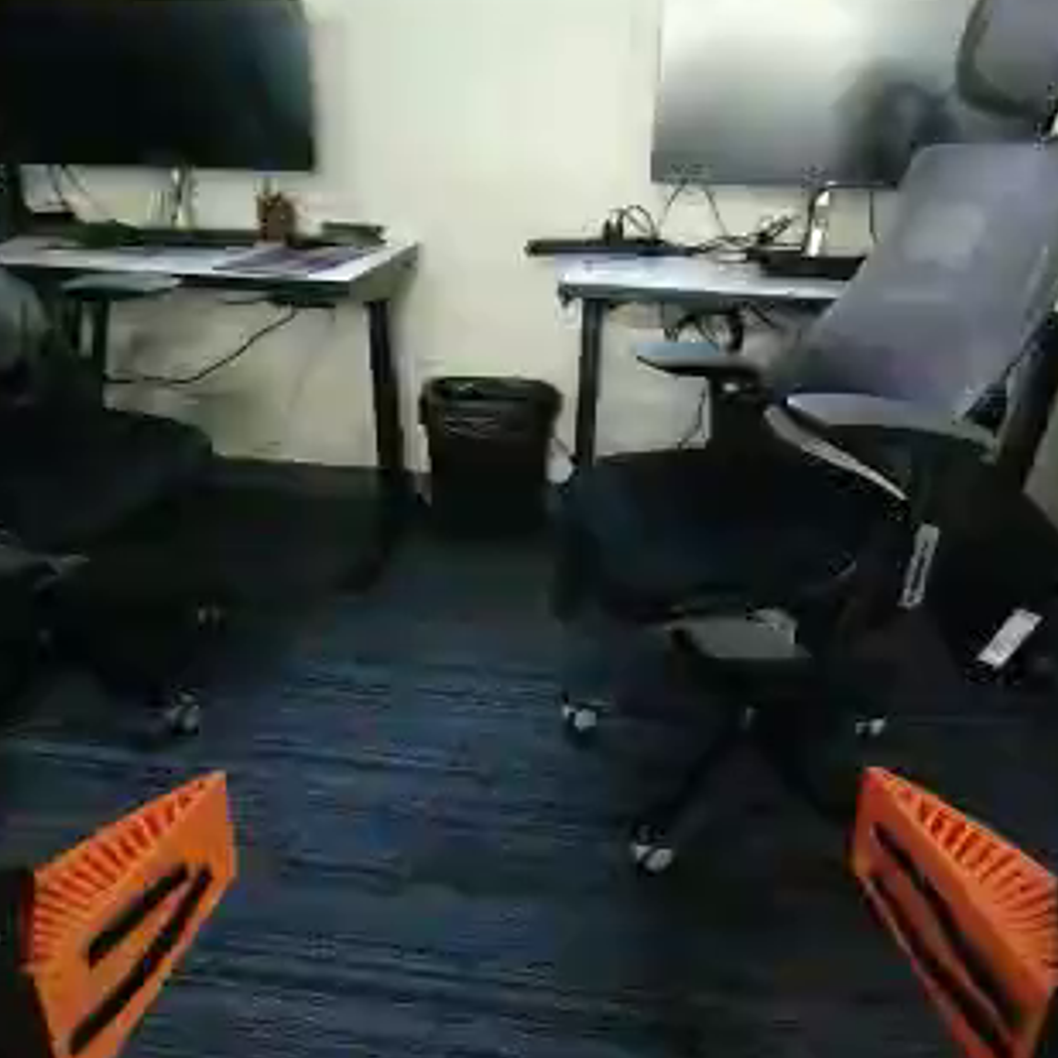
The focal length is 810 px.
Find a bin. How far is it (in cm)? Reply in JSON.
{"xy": [487, 450], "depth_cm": 216.7}
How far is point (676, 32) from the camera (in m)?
1.751
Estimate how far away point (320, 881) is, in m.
1.276
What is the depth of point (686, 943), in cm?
119.4
